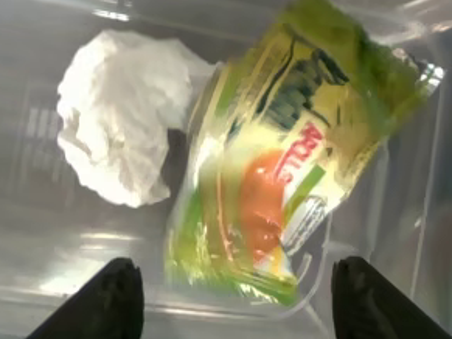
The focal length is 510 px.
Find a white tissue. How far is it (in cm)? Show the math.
Location: (137, 78)
Edge pixels: (96, 190), (150, 39)
Apparent span = sqrt((150 - 96)**2 + (190 - 39)**2) = 160 px
Physical span ~ 5.4 cm
Distance from the camera = focal length * physical span / apparent span = 510 * 5.4 / 160 = 17.2 cm
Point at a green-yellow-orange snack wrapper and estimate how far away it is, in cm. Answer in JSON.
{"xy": [333, 83], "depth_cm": 15.5}
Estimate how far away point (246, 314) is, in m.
0.21
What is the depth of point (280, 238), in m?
0.15
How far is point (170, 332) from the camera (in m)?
0.21
